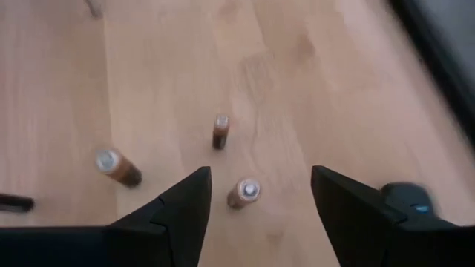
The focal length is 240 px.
TCP move to the silver-and-black cylindrical battery at pixel 13,203 (L/R, U/D, F/B) (cm): 14.1 left; 3.1 down; 2.0 forward
lateral correction for the small dark cylindrical battery at pixel 116,166: left
the small dark cylindrical battery at pixel 116,166 distance along gripper axis (cm): 1.3
